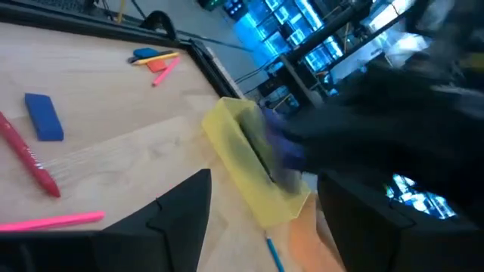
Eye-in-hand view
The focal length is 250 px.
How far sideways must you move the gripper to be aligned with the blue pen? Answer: 3 cm to the right
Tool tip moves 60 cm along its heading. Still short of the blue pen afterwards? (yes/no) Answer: No
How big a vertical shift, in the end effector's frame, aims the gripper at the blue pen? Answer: 26 cm down
